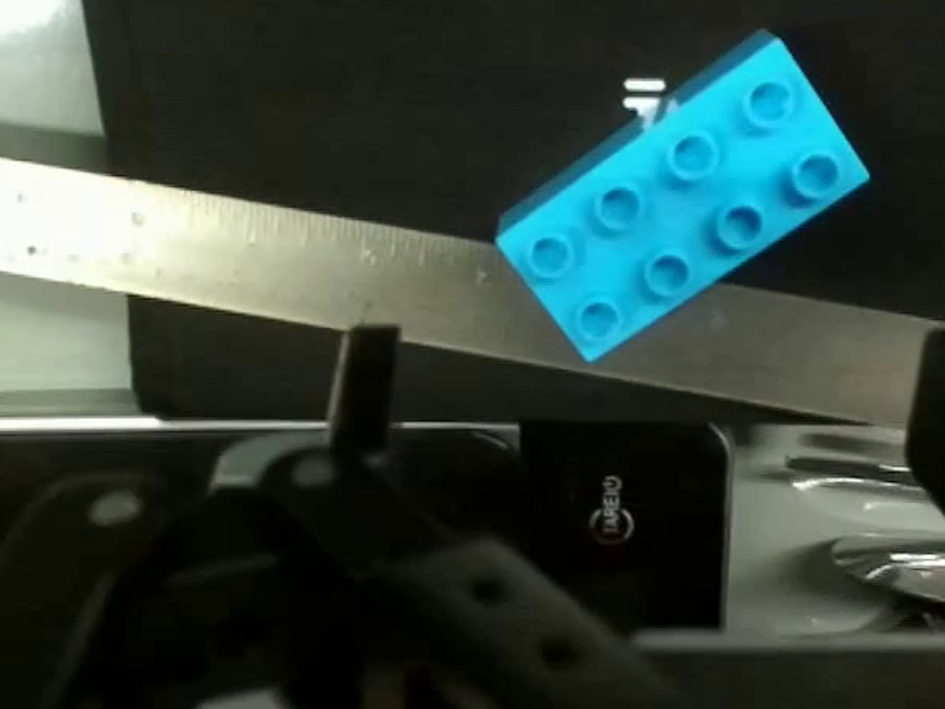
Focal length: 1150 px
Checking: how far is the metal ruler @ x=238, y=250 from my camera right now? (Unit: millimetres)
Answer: About 246 mm from the camera.
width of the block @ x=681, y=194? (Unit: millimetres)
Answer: Something like 37 mm.
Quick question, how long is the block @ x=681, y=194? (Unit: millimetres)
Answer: About 69 mm, I think.
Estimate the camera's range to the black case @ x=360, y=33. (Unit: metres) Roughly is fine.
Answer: I'd say 0.24 m.
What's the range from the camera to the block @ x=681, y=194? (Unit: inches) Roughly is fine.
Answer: It's about 9 in away.
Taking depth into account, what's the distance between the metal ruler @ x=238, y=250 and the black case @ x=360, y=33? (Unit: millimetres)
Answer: Roughly 53 mm in a straight line.
